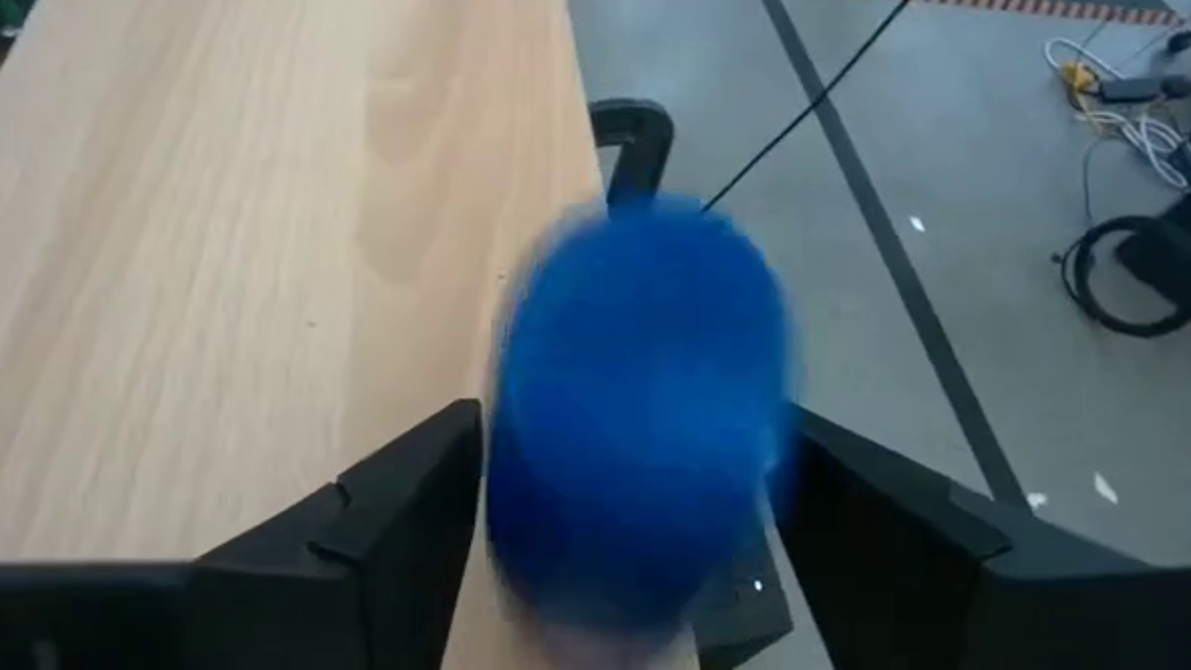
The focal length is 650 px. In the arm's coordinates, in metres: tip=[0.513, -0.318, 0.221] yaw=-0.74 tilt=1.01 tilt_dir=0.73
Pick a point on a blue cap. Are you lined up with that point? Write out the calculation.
Blue cap: pixel (636, 419)
Where the gripper would land if lowered vertically: (633, 422)
Error right in the picture ≈ -0.007 m
Error up in the picture ≈ -0.015 m
Picture right, in the arm's axes = (cos(yaw), sin(yaw)) = (cos(-0.74), sin(-0.74)) = (0.738, -0.674)
Picture up, in the arm's axes = (-sin(yaw), cos(yaw)) = (0.674, 0.738)
Move = error right * picture right + error up * picture up = -0.007 * (0.738, -0.674) + (-0.015) * (0.674, 0.738) = (-0.015, -0.006) m
Goal = tip + move = (0.513, -0.318) + (-0.015, -0.006) = (0.498, -0.324) m
Distance to move = sqrt((-0.015)^2 + (-0.006)^2) = 0.016 m
Lined up (within 0.02 m)? 0.016 < 0.02, so yes
